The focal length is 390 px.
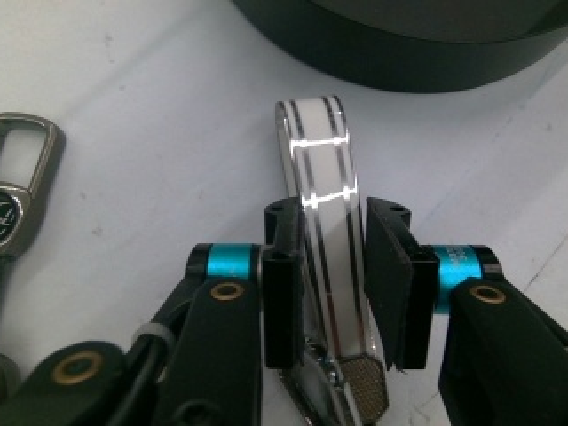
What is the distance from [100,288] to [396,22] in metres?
0.13

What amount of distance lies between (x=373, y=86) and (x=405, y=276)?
2.90 inches

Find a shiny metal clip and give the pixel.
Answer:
[323,203]

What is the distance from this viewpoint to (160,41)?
12.6 centimetres

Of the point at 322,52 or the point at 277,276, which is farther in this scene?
the point at 322,52

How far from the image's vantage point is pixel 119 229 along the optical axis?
4.59 inches

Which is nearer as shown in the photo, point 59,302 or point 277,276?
point 277,276

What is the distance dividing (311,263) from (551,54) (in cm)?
11.3

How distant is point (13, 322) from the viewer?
11.2cm

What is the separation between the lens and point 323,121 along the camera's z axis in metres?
0.10

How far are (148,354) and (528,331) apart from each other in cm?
6.0

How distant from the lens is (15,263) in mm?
114

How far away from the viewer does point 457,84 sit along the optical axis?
119mm

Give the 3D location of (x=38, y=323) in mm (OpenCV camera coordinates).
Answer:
(-70, 32, 112)

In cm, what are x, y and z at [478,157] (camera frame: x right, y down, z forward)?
(6.3, -1.8, 12.2)

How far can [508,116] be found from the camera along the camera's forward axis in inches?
4.87

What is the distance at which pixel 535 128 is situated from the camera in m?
0.12
